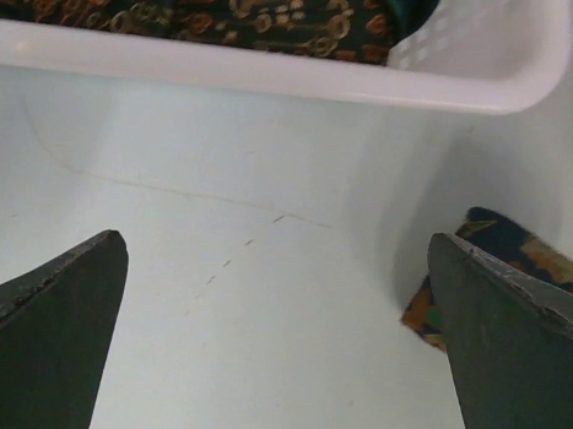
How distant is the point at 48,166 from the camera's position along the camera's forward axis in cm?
25.1

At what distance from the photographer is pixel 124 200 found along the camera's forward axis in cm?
25.8

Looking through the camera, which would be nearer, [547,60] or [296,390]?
[547,60]

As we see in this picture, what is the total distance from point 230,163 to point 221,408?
12.0 cm

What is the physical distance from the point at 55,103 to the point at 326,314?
0.566 ft

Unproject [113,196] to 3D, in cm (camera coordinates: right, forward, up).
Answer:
(-8.5, 25.7, 0.9)

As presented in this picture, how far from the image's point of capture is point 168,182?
0.264 meters

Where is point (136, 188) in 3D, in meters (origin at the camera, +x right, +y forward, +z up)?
(-0.074, 0.260, 0.013)

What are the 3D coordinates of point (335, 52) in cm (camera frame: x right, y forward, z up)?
(2.3, 24.2, 7.6)

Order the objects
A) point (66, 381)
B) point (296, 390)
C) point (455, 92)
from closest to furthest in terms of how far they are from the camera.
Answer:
point (66, 381) < point (455, 92) < point (296, 390)

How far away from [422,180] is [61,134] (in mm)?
193

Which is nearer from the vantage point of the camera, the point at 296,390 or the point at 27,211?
the point at 27,211

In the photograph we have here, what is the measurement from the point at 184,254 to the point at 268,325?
2.15 inches

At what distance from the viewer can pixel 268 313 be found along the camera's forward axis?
0.880ft

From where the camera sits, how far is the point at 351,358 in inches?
10.85

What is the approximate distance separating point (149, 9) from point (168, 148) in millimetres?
70

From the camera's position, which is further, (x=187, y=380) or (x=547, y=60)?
(x=187, y=380)

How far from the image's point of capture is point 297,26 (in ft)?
0.783

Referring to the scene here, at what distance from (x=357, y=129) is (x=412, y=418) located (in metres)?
0.156

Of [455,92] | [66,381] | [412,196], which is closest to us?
[66,381]

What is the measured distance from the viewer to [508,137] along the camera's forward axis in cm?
31.5

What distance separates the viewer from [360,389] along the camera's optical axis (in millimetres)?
275

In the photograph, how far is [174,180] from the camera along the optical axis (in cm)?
26.5
